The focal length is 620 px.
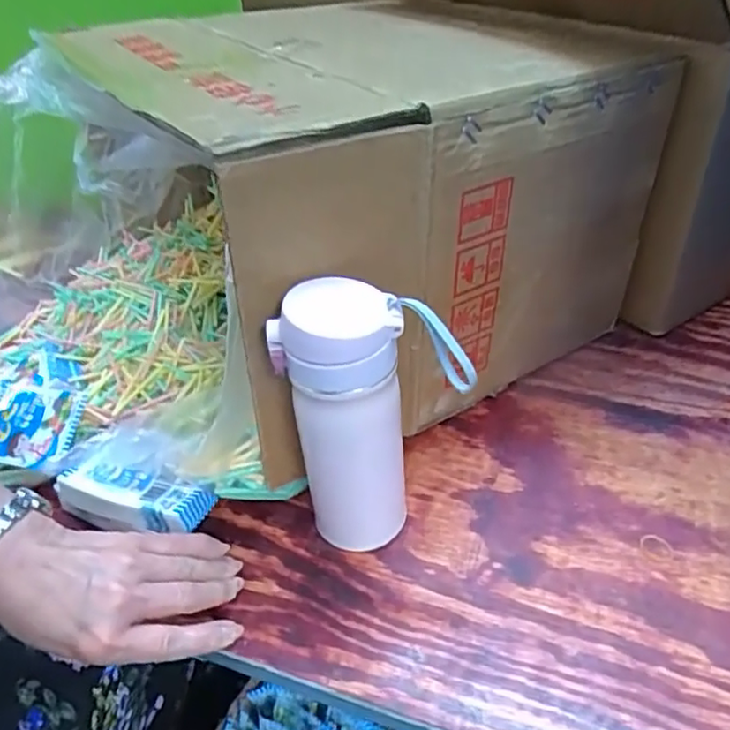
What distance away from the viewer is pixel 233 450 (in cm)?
44.2

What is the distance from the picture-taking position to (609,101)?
0.43 meters

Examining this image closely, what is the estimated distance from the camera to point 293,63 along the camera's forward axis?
1.522ft

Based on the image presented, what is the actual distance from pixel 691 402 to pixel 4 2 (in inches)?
45.72

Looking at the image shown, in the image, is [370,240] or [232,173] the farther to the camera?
[370,240]

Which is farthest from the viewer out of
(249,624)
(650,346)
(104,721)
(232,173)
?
(650,346)

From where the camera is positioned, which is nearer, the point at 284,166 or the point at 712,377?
the point at 284,166

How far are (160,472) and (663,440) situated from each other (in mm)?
393

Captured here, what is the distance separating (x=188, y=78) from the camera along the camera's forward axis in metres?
0.46

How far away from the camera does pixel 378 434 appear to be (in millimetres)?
384

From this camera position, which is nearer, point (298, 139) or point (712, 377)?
point (298, 139)

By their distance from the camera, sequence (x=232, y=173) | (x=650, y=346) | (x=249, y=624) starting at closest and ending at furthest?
(x=232, y=173) → (x=249, y=624) → (x=650, y=346)

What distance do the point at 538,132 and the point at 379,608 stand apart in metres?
0.33

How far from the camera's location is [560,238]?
0.47 metres

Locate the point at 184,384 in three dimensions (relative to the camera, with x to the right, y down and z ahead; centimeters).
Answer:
(-15.5, 1.7, 53.6)

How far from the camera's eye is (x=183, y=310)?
61.7 cm

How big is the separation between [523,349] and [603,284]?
0.298 ft

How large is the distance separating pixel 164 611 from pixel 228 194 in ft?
0.82

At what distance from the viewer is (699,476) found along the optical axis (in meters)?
0.47

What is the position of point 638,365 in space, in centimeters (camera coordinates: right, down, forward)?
(25.5, 0.0, 58.2)

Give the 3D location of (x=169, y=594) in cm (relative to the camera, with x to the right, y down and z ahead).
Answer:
(-11.9, 14.0, 38.0)

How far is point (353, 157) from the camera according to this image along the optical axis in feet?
1.16

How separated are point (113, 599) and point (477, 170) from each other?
337 mm
